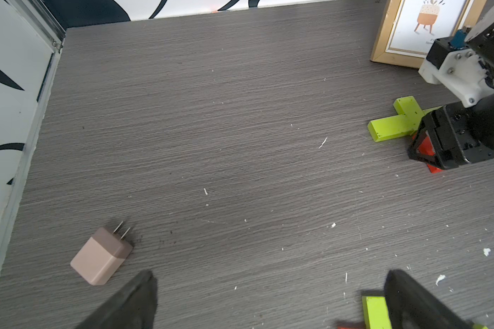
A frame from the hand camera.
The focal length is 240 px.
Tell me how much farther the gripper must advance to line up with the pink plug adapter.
12.6 centimetres

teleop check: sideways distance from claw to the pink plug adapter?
Left 18.8 centimetres

